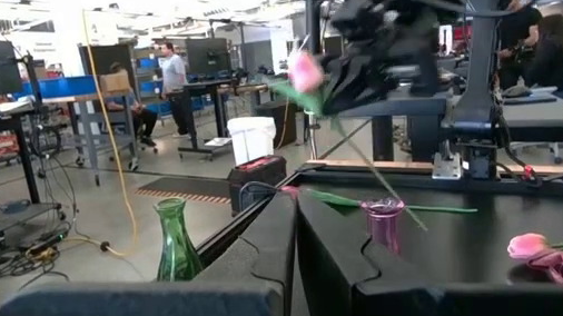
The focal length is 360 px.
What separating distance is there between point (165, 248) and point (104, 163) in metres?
4.12

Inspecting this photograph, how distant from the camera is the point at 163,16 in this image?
5.29 metres

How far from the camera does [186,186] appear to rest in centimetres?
336.5

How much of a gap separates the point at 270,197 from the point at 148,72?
16.831ft

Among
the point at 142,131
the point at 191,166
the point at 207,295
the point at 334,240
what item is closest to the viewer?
the point at 207,295

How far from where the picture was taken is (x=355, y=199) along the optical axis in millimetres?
696

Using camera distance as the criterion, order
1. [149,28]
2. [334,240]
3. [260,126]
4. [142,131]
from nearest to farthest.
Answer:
[334,240] < [260,126] < [142,131] < [149,28]

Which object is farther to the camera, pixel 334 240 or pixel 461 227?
pixel 461 227

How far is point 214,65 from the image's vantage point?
13.730ft

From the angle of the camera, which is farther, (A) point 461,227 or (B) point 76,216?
(B) point 76,216

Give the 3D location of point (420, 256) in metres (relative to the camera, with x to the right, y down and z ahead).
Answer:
(0.183, 0.130, 0.492)

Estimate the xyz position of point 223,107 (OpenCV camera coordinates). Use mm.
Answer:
(-780, -673, 4744)

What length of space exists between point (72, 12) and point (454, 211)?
5.48 metres

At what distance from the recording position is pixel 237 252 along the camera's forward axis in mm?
69

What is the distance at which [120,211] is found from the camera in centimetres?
292.3

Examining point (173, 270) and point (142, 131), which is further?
point (142, 131)

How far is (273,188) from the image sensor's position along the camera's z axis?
72.2cm

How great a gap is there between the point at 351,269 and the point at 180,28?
5.93 metres

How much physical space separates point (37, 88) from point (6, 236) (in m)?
1.15

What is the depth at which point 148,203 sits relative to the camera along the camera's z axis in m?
3.06

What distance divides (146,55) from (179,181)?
2.67m

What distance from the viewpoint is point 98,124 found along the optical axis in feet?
12.66

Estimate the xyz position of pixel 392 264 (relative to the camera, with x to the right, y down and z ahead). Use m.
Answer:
(0.020, 0.019, 0.066)
